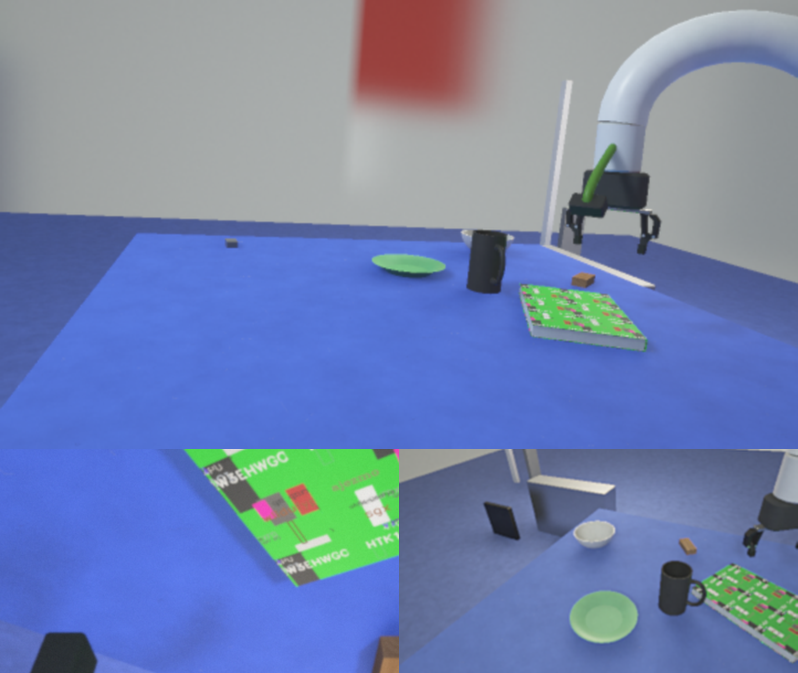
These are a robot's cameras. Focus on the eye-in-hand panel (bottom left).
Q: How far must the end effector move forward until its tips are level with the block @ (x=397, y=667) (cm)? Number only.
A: 10.3
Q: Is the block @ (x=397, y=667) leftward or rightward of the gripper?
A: right
